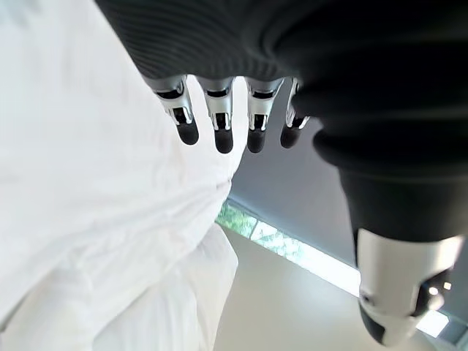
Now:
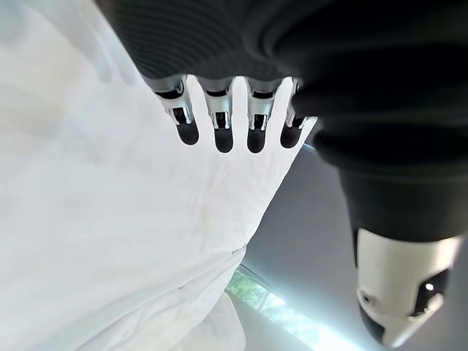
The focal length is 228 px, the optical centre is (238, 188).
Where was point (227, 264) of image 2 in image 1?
[213, 197]
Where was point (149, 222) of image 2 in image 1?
[115, 149]
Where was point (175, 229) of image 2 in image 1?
[147, 158]
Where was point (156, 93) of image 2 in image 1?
on the gripper
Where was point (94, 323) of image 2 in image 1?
[84, 245]
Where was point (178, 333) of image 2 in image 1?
[173, 256]
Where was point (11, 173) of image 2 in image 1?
out of view
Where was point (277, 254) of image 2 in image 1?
[263, 187]
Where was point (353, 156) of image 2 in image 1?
on the gripper
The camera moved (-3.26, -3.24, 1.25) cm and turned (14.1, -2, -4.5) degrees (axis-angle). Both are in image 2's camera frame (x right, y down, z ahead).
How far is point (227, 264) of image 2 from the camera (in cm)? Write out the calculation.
In image 1: (213, 197)
Lens distortion: small
With the camera's turn undone = (213, 197) rotated by (-14.1, 2, 4.5) degrees = (217, 253)
Disparity in y = 253 − 264 = -11 px
Pixels from centre = 253 − 188 = 65 px
Depth = (focal length × move down − pixels from centre × move ahead) ÷ disparity = (228 × (-3.24) − 65 × 1.25) ÷ (-11) = (-738.72 − 81.25) ÷ (-11) = -819.97 ÷ (-11) = 74.5 cm
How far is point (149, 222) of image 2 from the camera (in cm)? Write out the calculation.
In image 1: (115, 149)
Lens distortion: small
With the camera's turn undone = (115, 149) rotated by (-14.1, 2, 4.5) degrees = (128, 197)
Disparity in y = 197 − 222 = -25 px
Pixels from centre = 197 − 188 = 9 px
Depth = (focal length × move down − pixels from centre × move ahead) ÷ disparity = (228 × (-3.24) − 9 × 1.25) ÷ (-25) = (-738.72 − 11.25) ÷ (-25) = -749.97 ÷ (-25) = 30.0 cm
